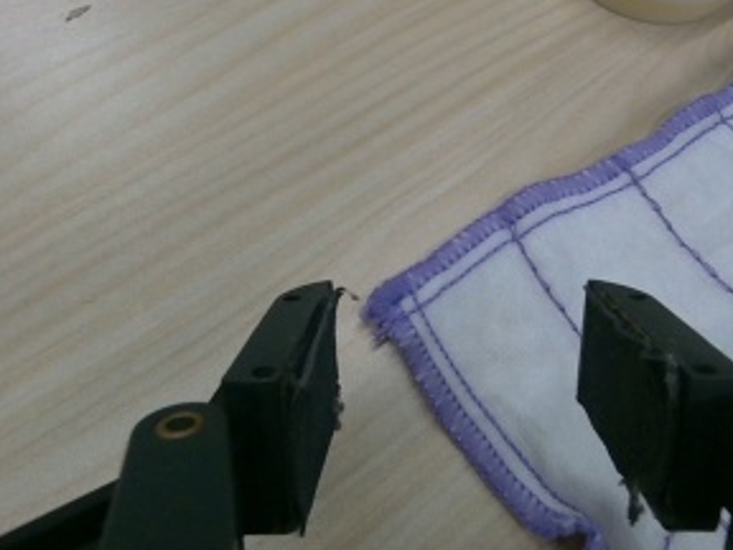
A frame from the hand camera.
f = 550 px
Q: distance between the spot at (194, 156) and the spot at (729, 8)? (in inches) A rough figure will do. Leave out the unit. 8
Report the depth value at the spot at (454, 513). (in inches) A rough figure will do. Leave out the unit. 5
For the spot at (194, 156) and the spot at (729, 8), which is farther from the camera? spot at (729, 8)
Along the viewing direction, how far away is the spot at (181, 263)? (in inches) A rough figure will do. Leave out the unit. 6
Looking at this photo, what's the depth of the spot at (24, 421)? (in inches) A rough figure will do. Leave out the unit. 5
